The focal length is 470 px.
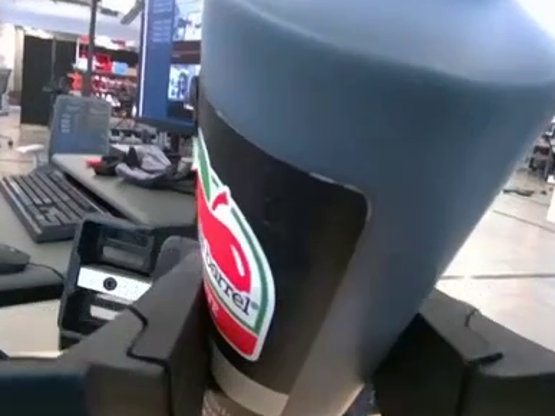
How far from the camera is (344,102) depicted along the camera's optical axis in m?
0.047

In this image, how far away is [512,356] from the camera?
0.064 metres

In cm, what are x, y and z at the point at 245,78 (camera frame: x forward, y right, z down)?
(5.0, -0.3, -1.4)

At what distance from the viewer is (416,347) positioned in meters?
0.076

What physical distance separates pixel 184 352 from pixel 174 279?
20 millimetres

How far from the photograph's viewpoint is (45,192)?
98.8 centimetres

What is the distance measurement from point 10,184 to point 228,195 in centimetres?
115.8

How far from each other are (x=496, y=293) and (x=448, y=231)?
3922mm

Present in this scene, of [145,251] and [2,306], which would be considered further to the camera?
[2,306]

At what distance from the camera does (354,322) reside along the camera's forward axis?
0.068 m

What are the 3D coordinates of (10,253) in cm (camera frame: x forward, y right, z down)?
(68.3, -40.8, 6.9)

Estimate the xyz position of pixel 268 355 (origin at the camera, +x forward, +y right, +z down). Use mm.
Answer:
(74, -2, 23)

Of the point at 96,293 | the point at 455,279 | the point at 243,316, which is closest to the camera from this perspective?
the point at 243,316

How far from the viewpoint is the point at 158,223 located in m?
0.790

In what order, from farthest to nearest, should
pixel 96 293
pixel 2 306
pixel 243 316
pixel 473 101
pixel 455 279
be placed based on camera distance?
pixel 455 279
pixel 2 306
pixel 96 293
pixel 243 316
pixel 473 101

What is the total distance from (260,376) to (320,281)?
0.025 m

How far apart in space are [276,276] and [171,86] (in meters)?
1.126

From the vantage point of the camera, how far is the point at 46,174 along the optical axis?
1145mm

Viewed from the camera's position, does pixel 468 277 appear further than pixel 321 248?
Yes

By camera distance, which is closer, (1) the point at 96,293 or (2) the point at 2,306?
(1) the point at 96,293

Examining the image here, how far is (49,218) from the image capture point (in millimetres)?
844

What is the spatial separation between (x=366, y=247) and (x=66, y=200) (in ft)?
3.315

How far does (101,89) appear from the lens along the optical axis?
183.97 inches
